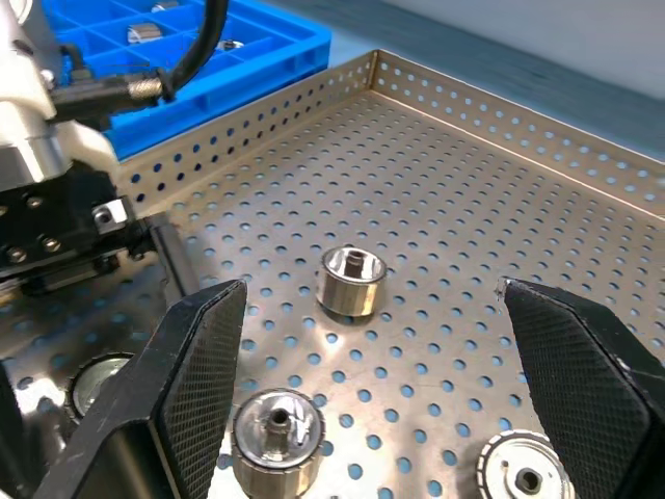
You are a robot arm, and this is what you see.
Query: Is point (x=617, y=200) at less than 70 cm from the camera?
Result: Yes
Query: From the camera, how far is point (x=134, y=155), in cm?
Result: I'd say 23.6 cm.
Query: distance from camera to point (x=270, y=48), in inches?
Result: I'd say 15.0 in.
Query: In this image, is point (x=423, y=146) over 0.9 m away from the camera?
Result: No
